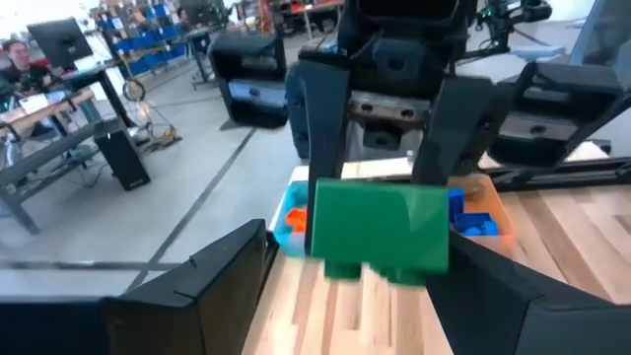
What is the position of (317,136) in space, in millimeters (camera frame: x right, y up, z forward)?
(0, 21, 154)

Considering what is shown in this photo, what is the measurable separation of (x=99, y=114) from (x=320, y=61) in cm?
442.1

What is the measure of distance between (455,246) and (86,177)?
4614 mm

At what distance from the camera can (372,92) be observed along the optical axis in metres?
0.15

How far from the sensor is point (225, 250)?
0.260 ft

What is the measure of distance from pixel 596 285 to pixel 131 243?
2.83 meters

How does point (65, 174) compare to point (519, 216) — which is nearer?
point (519, 216)

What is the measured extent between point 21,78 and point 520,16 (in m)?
4.40

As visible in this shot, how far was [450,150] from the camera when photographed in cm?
13.8

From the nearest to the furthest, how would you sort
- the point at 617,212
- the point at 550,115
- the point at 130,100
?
the point at 550,115 → the point at 617,212 → the point at 130,100

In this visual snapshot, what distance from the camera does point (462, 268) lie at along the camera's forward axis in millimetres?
79

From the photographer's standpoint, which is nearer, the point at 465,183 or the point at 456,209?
the point at 456,209

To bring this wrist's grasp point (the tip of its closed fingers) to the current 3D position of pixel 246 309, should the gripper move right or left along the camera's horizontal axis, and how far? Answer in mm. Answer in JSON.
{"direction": "left", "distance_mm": 29}

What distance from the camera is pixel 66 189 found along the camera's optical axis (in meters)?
3.63

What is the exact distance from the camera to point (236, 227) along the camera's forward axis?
95.48 inches

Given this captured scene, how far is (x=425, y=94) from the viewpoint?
0.15 metres

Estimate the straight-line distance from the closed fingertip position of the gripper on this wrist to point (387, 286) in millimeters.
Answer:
483

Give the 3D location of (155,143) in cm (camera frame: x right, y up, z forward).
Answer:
(-222.2, 50.8, 435.2)

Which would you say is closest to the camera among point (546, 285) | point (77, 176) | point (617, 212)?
point (546, 285)

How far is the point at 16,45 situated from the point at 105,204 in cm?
201.7

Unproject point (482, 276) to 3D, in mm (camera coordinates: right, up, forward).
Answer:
(37, -21, 71)

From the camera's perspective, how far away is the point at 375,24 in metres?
0.16

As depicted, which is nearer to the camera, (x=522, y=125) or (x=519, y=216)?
(x=522, y=125)

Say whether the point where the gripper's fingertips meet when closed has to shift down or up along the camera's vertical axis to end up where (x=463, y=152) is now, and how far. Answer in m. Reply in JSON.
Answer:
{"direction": "up", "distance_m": 0.032}

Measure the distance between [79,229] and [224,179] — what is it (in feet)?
4.44

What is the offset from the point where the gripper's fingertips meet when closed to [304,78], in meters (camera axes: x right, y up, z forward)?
(-0.017, 0.069, 0.046)

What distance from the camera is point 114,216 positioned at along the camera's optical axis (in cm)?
294.8
